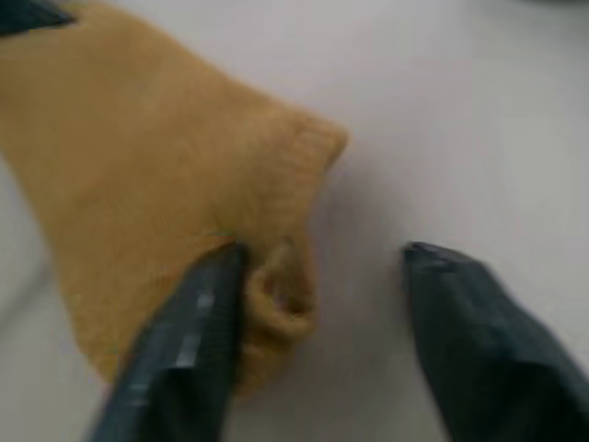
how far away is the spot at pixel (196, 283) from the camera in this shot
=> 73 mm
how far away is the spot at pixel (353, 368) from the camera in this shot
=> 85 mm
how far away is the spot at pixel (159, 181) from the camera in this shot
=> 110 mm
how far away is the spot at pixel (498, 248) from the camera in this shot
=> 103 mm
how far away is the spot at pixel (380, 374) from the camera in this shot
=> 84 mm
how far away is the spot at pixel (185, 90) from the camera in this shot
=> 128 mm
